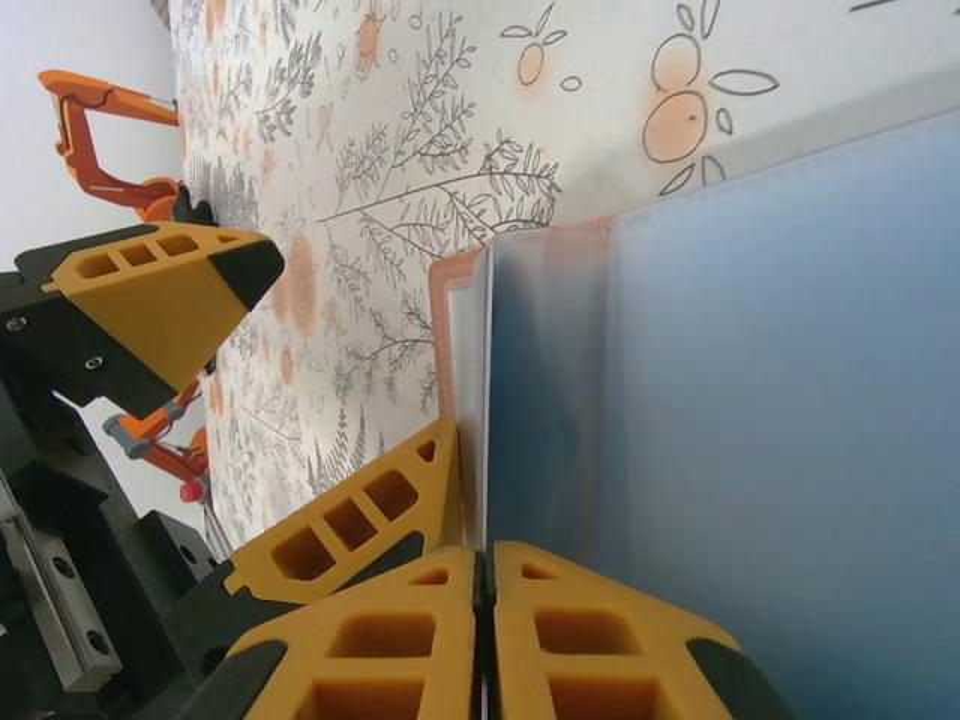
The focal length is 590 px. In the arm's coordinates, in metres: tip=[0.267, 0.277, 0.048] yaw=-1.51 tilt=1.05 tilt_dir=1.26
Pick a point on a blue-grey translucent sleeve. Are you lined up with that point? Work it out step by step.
Blue-grey translucent sleeve: pixel (750, 392)
Going straight down, the gripper lands at: (624, 530)
Offset right in the image ≈ 0.022 m
Offset up in the image ≈ 0.030 m
Image right, in the arm's axes = (cos(yaw), sin(yaw)) = (cos(-1.51), sin(-1.51)) = (0.061, -0.998)
Image up, in the arm's axes = (-sin(yaw), cos(yaw)) = (0.998, 0.061)
Move = offset right · image right + offset up · image up = 0.022 · (0.061, -0.998) + 0.030 · (0.998, 0.061) = (0.031, -0.020) m
Target = tip + move = (0.267, 0.277) + (0.031, -0.020) = (0.298, 0.257) m
Distance to move = √(0.031² + (-0.020)²) = 0.037 m
Lined up (within 0.02 m)? 0.037 ≥ 0.02, so no
